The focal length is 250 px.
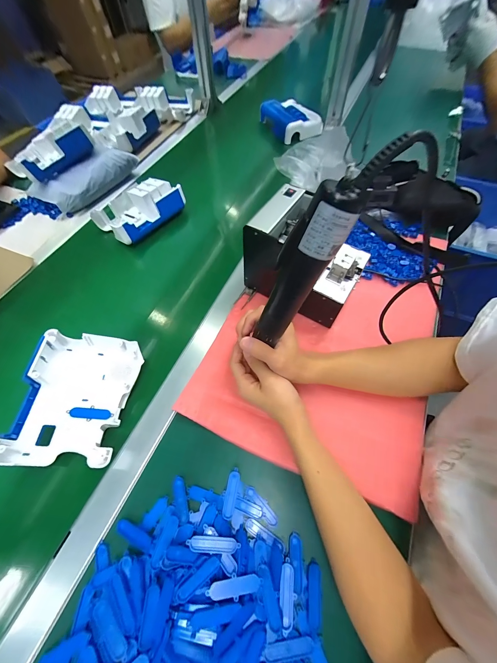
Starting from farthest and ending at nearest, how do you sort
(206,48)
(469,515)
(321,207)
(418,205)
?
(206,48)
(418,205)
(469,515)
(321,207)

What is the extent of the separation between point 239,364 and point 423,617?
29.6cm

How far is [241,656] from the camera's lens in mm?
256

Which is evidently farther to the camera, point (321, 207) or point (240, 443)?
point (240, 443)

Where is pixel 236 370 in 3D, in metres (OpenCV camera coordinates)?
(-0.016, 0.054, 0.349)

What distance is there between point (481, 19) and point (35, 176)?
4.319ft

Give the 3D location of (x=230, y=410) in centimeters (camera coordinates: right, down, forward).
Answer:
(-2.7, 11.9, 38.1)

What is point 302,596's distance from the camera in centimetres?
28.3

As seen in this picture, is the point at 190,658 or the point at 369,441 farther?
the point at 369,441

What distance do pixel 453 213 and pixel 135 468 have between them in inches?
30.05

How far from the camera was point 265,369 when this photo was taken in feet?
1.067

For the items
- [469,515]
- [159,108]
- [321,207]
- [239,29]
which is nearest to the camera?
[321,207]

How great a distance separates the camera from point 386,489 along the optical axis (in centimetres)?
33.1

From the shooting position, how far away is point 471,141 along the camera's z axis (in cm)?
96.7

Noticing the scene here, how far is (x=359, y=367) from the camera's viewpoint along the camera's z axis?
1.171ft

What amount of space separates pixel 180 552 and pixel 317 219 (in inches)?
14.45

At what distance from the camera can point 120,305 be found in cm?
78.5

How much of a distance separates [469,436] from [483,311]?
159 millimetres

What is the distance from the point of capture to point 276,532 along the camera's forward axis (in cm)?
31.4

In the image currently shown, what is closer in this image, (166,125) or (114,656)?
(114,656)

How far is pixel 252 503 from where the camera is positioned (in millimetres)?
331

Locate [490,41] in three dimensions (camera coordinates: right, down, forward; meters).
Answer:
(0.798, -0.955, 0.837)

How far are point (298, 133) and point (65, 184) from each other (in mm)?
661
